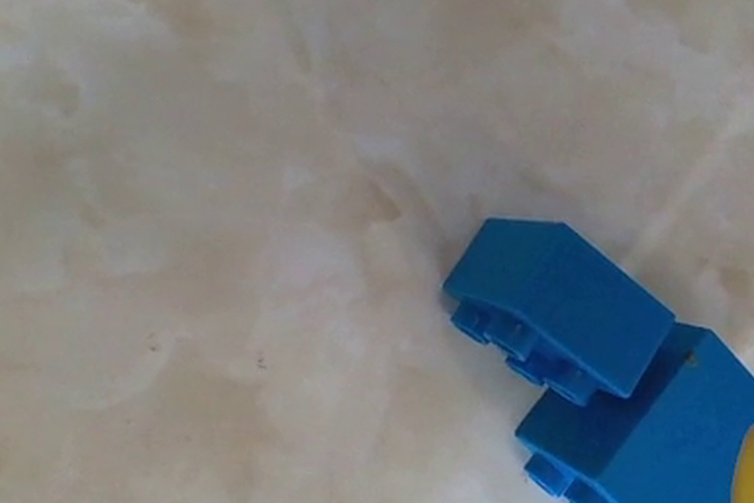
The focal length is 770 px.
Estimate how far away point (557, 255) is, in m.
0.142
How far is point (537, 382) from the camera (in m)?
0.161
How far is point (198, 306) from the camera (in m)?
0.154
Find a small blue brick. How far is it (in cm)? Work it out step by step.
Pixel: (578, 327)
Endpoints: (470, 245), (642, 375)
Apparent size = √((642 - 470)² + (375 - 245)²) = 216 px
True size ≈ 4.3 cm
Distance from the camera = focal length × true size / apparent size = 770 × 4.3 / 216 = 15.3 cm
